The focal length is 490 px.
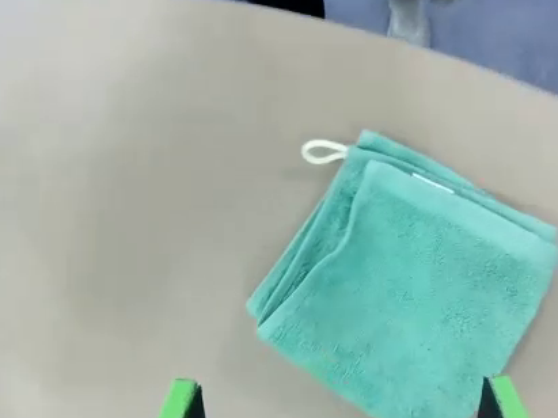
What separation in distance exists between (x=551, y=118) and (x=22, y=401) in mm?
535

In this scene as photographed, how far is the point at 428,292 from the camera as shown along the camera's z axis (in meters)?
0.323

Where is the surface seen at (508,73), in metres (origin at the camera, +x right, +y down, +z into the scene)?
(0.657, -0.410, 1.295)

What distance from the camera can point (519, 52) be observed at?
1.311m

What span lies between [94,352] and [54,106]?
24.8cm

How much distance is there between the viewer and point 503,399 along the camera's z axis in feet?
0.360

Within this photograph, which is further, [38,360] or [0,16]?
[0,16]

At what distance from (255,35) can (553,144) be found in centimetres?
27.3

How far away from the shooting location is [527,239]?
0.985 ft

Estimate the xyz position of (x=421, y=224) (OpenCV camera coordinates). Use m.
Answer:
(0.099, 0.010, 0.332)

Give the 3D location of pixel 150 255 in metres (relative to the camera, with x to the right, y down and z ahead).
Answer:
(-0.108, 0.037, 0.400)

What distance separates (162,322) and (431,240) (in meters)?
0.219

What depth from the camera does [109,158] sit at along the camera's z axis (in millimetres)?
431

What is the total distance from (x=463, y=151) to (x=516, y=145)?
4.5 cm

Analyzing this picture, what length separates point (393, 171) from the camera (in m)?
0.339

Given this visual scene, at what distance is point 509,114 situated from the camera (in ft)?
1.205

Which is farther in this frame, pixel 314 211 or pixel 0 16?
pixel 0 16

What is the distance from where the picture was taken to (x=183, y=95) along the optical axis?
429mm

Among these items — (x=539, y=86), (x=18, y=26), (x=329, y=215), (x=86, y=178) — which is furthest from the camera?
(x=539, y=86)

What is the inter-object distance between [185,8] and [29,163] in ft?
0.709

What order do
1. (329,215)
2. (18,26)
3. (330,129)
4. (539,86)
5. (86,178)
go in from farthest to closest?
(539,86)
(18,26)
(86,178)
(330,129)
(329,215)

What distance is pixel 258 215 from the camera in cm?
38.8
